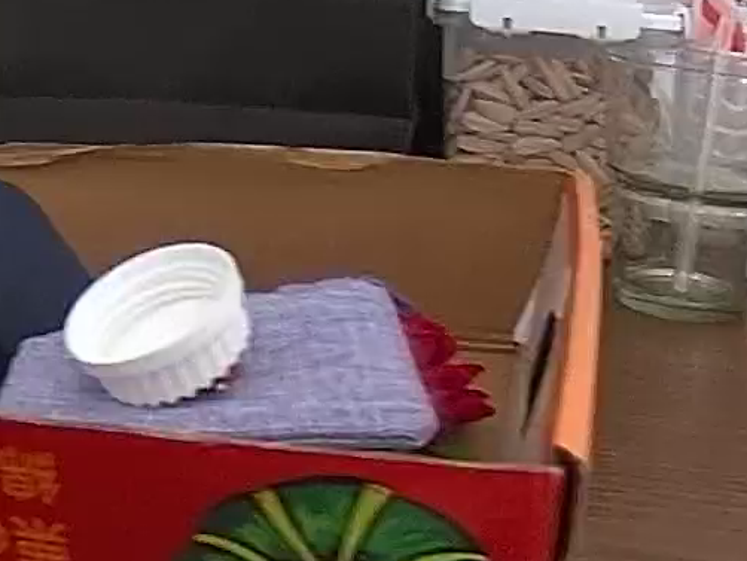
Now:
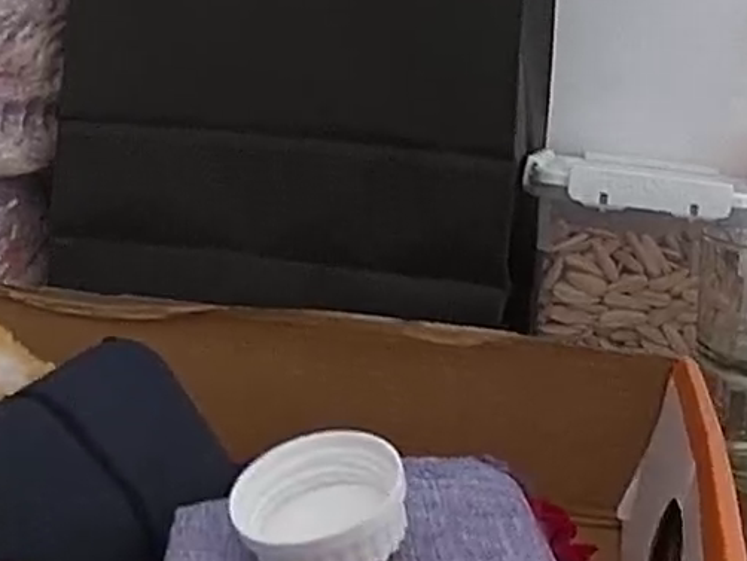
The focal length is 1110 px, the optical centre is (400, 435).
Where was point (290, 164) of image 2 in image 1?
[190, 7]
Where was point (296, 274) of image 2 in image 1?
[201, 117]
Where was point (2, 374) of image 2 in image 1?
out of view
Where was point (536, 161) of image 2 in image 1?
out of view
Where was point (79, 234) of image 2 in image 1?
out of view
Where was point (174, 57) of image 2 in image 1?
out of view
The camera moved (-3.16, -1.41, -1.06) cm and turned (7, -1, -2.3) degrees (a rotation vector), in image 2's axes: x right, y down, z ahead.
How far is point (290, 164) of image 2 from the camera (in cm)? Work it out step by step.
Same point in image 1: (190, 7)
Lens distortion: too large to triangulate
Estimated depth ≈ 54.3 cm
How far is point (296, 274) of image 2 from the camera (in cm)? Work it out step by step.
Same point in image 1: (201, 117)
Lens distortion: too large to triangulate
Estimated depth ≈ 55.7 cm
